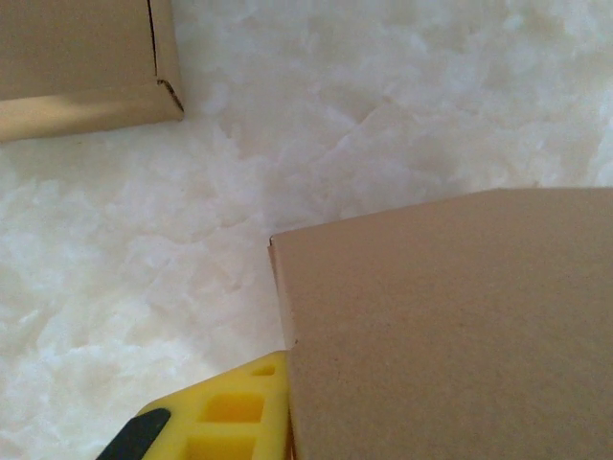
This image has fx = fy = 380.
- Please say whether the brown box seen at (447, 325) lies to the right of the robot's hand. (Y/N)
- Y
